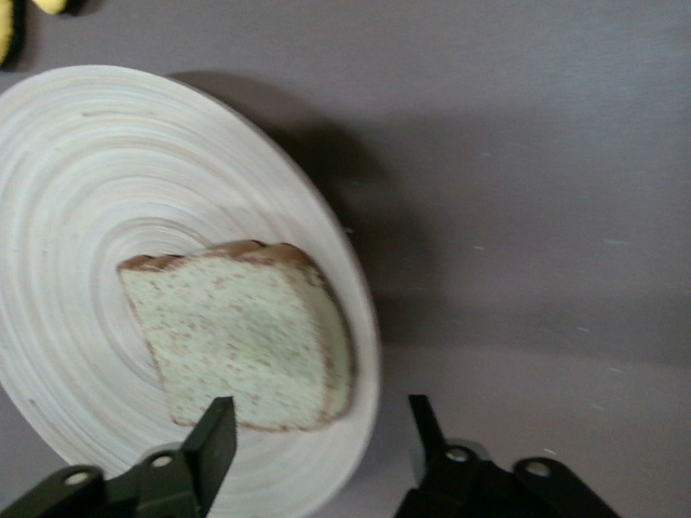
From the viewpoint of this photo, point (268, 432) is 27.0 centimeters away.
The toast at pixel (243, 335) sits 23.3 centimeters from the camera.
Measured from the camera, the plate at pixel (97, 162) is 24.3 centimeters away.
Of point (527, 121) and point (41, 183), the one sitting further away is point (41, 183).
Between point (26, 482) and point (176, 106), the one lying at greater depth is point (26, 482).
Point (162, 261) appears at a camera distance of 25.2 centimeters.
Measured from the camera, point (474, 313) is 22.8 centimeters away.
